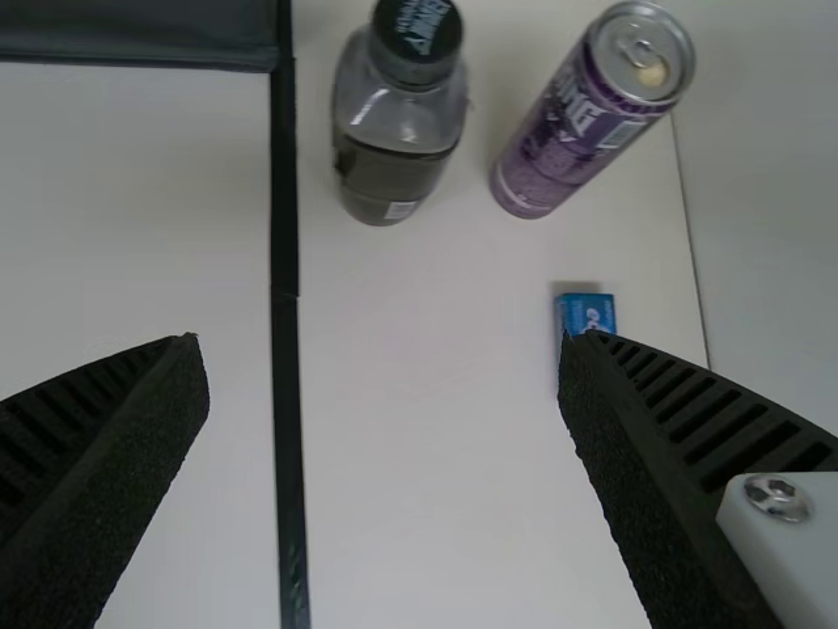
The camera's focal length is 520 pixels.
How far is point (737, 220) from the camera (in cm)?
38.4
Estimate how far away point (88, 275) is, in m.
0.326
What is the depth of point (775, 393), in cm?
35.9
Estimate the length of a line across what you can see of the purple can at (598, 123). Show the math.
True span ~ 5.3 cm
Edge pixels: (553, 78), (623, 148)
Apparent span = sqrt((623 - 553)**2 + (148 - 78)**2) = 99 px
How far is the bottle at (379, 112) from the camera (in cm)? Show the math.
True span ~ 6.4 cm
Edge pixels: (333, 112), (464, 112)
Apparent span = 464 - 333 = 131 px
Distance from the camera = focal length * true span / apparent span = 520 * 6.4 / 131 = 25.4 cm
